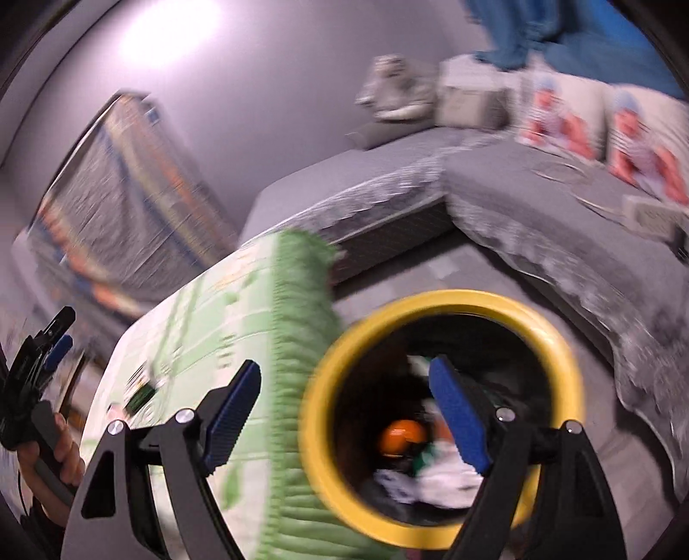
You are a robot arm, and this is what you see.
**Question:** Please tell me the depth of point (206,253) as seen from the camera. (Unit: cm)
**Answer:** About 145.6 centimetres.

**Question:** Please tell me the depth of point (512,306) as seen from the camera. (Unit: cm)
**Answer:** About 24.8 centimetres.

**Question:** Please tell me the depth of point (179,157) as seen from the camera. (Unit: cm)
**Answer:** About 134.0 centimetres.

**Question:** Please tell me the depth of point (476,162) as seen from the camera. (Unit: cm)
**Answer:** About 79.5 centimetres.

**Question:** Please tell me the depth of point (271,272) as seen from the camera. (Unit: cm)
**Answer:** About 47.0 centimetres.

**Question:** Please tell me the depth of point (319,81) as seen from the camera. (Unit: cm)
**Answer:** About 143.2 centimetres.

